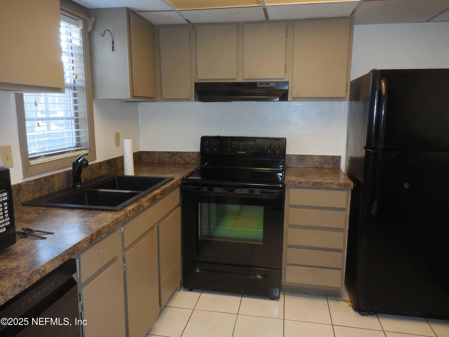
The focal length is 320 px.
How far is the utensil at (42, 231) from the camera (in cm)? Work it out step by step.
Opposite edges: (21, 228), (53, 234)
Actual size ~ 13.1 cm
Apparent size = sqrt((53 - 21)**2 + (234 - 228)**2) = 33 px
Distance = focal length * actual size / apparent size = 320 * 13.1 / 33 = 127.0 cm
